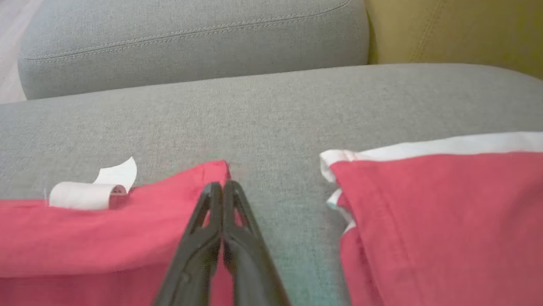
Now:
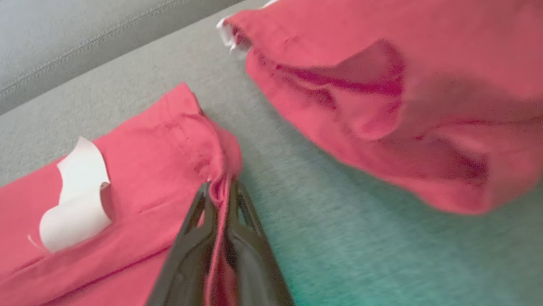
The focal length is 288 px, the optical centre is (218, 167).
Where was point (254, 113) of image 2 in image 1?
[327, 281]
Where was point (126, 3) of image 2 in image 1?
[220, 6]
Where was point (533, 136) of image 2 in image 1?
out of view
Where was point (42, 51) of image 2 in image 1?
[120, 28]
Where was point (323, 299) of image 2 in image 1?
out of view
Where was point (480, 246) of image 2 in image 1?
out of view
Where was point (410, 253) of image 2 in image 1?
out of view
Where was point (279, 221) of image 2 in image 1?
out of view
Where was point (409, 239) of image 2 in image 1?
out of view
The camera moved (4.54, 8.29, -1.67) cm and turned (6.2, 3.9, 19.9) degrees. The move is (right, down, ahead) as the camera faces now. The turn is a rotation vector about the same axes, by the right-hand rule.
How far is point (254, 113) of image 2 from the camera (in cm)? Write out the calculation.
Same point in image 1: (327, 281)
Lens distortion: small
Corrected for the turn = (327, 281) rotated by (-6.2, -3.9, -19.9) degrees = (347, 272)
Disparity in y = 272 − 113 = 159 px
Pixels from centre = 272 − 167 = 105 px
Depth = (focal length × move down − pixels from centre × move ahead) / disparity = (288 × 8.29 − 105 × (-1.67)) / 159 = (2387.52 − (-175.35)) / 159 = 2562.87 / 159 = 16.1 cm
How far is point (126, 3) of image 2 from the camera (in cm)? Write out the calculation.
Same point in image 1: (220, 6)
Lens distortion: small
Corrected for the turn = (220, 6) rotated by (-6.2, -3.9, -19.9) degrees = (154, 55)
Disparity in y = 55 − 3 = 52 px
Pixels from centre = 55 − 167 = -112 px
Depth = (focal length × move down − pixels from centre × move ahead) / disparity = (288 × 8.29 − (-112) × (-1.67)) / 52 = (2387.52 − 187.04) / 52 = 2200.48 / 52 = 42.3 cm
